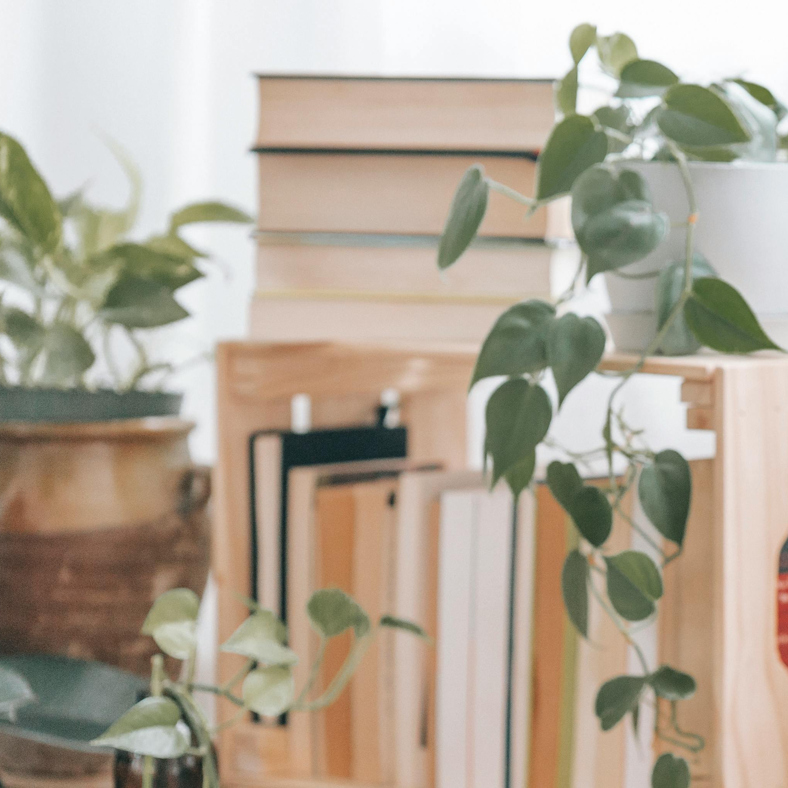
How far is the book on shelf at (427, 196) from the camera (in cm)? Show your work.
Edge pixels: (258, 194), (566, 202)
True size ≈ 21.1 cm
Apparent size = √((566 − 258)² + (202 − 194)²) = 308 px
Focal length ≈ 5480 px
Depth = focal length × true size ÷ apparent size = 5480 × 21.1 ÷ 308 = 375.4 cm
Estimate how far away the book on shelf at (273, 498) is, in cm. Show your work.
Edge pixels: (285, 430), (285, 618)
True size ≈ 13.2 cm
Apparent size = 618 − 430 = 188 px
Depth = focal length × true size ÷ apparent size = 5480 × 13.2 ÷ 188 = 384.8 cm
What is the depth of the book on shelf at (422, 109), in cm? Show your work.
Edge pixels: (258, 113), (554, 116)
True size ≈ 20.2 cm
Apparent size = √((554 − 258)² + (116 − 113)²) = 296 px
Depth = focal length × true size ÷ apparent size = 5480 × 20.2 ÷ 296 = 374.0 cm
